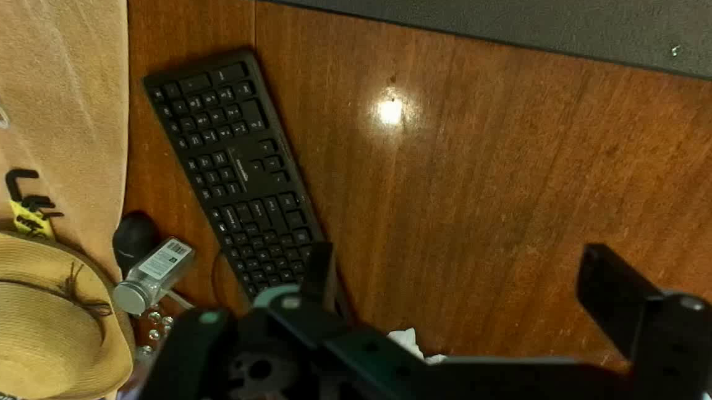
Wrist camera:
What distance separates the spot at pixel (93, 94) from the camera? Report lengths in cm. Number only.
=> 54.5
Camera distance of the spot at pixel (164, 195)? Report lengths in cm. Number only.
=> 59.6
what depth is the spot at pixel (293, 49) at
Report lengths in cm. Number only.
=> 46.2
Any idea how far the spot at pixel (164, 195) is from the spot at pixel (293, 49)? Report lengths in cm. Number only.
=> 27.2
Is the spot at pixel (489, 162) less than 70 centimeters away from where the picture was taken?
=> yes
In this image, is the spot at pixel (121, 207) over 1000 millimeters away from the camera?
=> no
